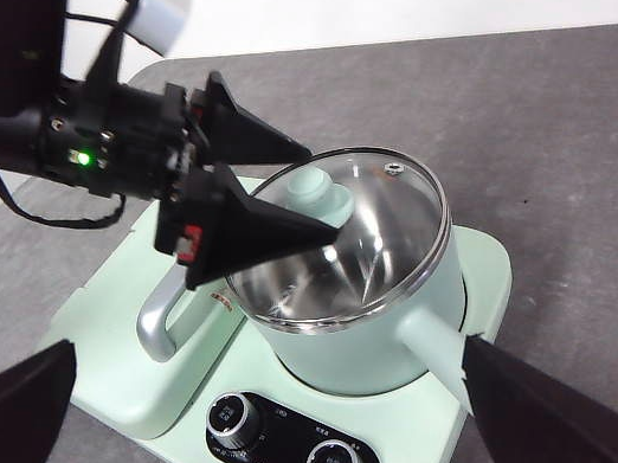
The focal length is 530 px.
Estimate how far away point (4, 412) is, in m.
0.094
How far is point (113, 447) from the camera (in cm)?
48.3
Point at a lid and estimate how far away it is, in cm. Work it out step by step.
Pixel: (349, 185)
Opposite edges: (233, 289), (439, 186)
Apparent span = sqrt((439 - 233)^2 + (289 - 186)^2) = 230 px
True span ≈ 15.3 cm
Distance from the camera = focal length * true span / apparent span = 530 * 15.3 / 230 = 35.3 cm
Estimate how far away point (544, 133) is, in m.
0.545
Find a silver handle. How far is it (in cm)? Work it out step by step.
Pixel: (153, 333)
Opposite edges: (152, 359), (165, 274)
Apparent span = sqrt((165 - 152)^2 + (359 - 274)^2) = 86 px
True span ≈ 6.5 cm
Distance from the camera = focal length * true span / apparent span = 530 * 6.5 / 86 = 40.1 cm
